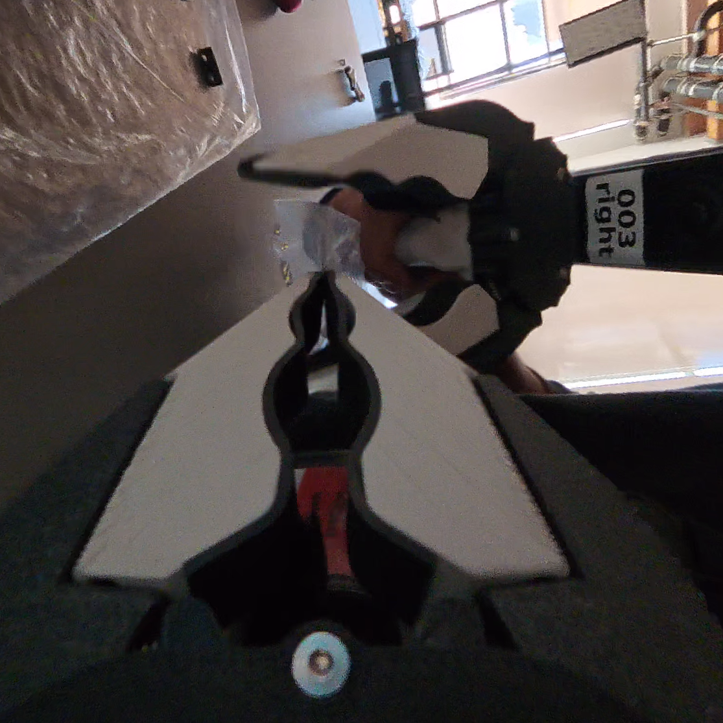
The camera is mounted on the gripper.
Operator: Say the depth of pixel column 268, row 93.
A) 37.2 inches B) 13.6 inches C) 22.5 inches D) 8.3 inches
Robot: B) 13.6 inches
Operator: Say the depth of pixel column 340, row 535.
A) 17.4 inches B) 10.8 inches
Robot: B) 10.8 inches
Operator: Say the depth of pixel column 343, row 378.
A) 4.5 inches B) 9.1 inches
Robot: A) 4.5 inches
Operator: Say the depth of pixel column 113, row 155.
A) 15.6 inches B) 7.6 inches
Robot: B) 7.6 inches
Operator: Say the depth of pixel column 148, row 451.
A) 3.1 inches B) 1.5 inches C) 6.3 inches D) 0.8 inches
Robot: A) 3.1 inches
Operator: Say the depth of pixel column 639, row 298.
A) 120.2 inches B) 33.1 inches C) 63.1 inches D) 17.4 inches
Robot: A) 120.2 inches
